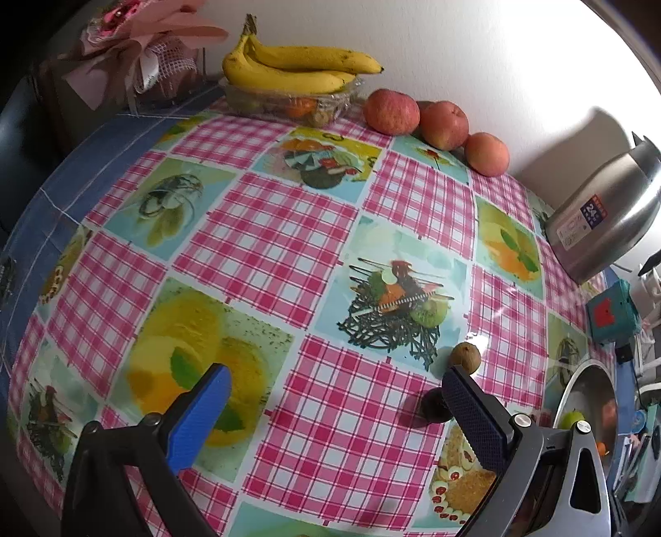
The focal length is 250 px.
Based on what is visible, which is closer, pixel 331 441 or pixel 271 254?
pixel 331 441

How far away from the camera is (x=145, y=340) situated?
0.475 ft

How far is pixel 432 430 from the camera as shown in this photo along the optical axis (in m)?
0.153

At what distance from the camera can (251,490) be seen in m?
0.118

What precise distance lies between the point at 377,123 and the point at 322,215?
0.592ft

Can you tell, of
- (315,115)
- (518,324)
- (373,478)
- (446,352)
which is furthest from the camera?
(315,115)

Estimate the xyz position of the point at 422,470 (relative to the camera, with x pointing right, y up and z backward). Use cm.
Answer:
(6.3, -12.8, -14.0)

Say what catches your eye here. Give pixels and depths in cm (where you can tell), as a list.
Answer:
- dark plum (432,407): 14.6 cm
- brown kiwi (466,357): 16.0 cm
- steel jug (607,223)
- pink bouquet (136,62)
- teal box (612,314)

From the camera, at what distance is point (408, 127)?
0.275m

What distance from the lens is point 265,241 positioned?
19.4 cm

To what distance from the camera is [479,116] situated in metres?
0.275

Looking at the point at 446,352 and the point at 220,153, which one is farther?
the point at 220,153

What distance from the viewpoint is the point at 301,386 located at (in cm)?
15.5

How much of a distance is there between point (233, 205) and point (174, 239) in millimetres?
61

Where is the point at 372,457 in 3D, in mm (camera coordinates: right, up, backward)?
(25, -110, -141)

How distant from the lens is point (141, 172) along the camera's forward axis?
0.683ft

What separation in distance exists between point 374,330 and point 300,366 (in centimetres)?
5.8

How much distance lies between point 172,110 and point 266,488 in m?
0.504
